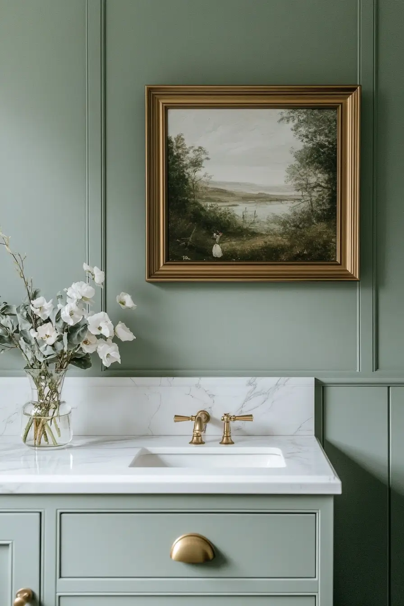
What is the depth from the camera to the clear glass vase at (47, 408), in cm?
155.9
